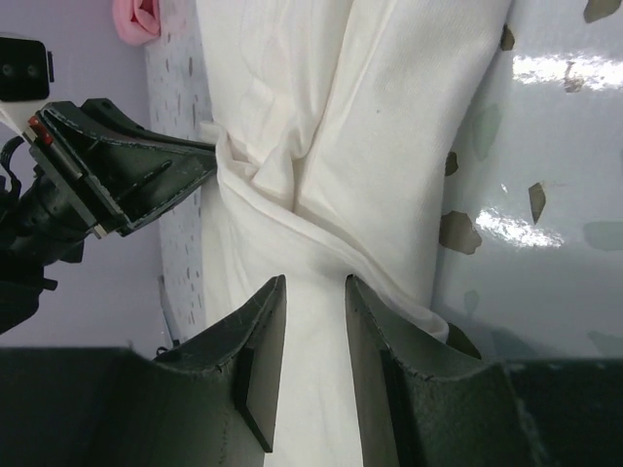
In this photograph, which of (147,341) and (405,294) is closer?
(405,294)

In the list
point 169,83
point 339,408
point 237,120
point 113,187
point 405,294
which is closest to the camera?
point 405,294

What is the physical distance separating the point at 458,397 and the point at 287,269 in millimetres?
143

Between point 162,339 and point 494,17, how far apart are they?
97.4cm

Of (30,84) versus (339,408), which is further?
(30,84)

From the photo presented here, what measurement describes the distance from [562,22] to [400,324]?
75mm

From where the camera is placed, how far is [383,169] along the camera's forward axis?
0.394 ft

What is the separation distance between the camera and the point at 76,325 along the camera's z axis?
807mm

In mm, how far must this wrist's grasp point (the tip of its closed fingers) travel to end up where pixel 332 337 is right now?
34

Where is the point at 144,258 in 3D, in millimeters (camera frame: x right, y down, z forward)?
(-372, 40, 811)

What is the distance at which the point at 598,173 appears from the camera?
7.7 cm

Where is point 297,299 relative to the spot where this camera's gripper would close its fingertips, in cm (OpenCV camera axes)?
(-0.9, 1.1, 3.5)

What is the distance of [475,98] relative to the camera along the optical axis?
0.10 meters

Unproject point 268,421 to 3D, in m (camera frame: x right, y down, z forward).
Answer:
(-0.014, 0.049, 0.101)

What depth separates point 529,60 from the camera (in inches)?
3.40

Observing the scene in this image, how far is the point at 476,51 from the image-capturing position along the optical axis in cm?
9.2

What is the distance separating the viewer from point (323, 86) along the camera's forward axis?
0.471 feet

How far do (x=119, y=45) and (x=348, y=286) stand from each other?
2.260 ft

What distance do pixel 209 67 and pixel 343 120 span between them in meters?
0.16

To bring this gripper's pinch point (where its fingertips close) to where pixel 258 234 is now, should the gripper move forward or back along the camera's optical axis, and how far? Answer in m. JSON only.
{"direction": "forward", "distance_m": 0.040}

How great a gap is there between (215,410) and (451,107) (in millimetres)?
88

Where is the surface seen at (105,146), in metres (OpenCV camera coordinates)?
(-0.151, -0.066, 0.269)

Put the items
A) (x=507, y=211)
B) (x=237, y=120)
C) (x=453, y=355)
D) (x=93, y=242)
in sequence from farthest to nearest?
(x=93, y=242) → (x=237, y=120) → (x=507, y=211) → (x=453, y=355)

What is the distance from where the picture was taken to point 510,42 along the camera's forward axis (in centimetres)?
8.9

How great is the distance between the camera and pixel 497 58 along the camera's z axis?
9.3 cm

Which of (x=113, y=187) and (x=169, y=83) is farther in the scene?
(x=169, y=83)

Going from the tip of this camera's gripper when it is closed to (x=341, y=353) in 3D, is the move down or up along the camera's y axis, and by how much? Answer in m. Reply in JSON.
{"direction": "down", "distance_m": 0.032}
